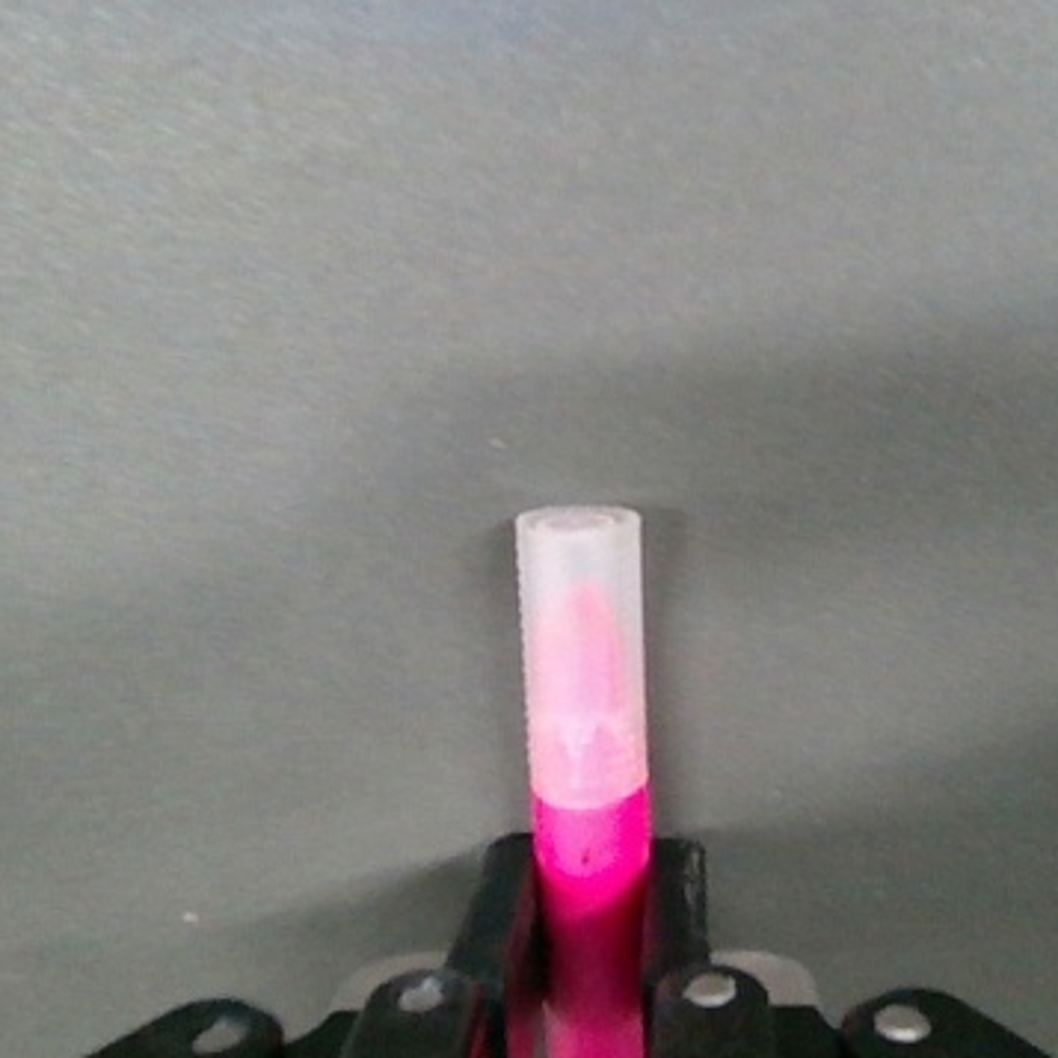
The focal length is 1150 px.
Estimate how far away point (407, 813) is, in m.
0.155
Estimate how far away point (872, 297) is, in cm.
14.2
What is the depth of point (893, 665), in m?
0.153
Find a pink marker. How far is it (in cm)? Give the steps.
Pixel: (579, 555)
Edges: (542, 867), (648, 862)
Span in the image = sqrt((648 - 542)^2 + (867 - 862)^2) = 106 px
Real span: about 1.3 cm
Depth = focal length * real span / span in the image = 1150 * 1.3 / 106 = 14.1 cm
